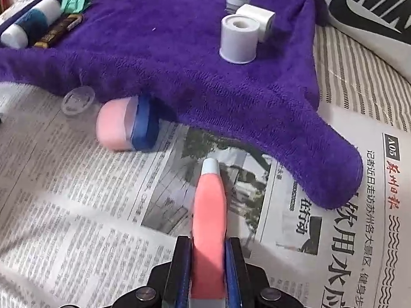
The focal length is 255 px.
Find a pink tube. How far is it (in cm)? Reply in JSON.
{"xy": [209, 226], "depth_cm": 12.1}
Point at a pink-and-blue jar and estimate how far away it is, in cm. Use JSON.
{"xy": [126, 124], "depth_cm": 13.8}
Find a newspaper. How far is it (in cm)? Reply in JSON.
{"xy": [57, 229], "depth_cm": 12.6}
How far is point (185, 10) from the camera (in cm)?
22.4
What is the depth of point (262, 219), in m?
0.134
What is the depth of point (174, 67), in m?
0.132
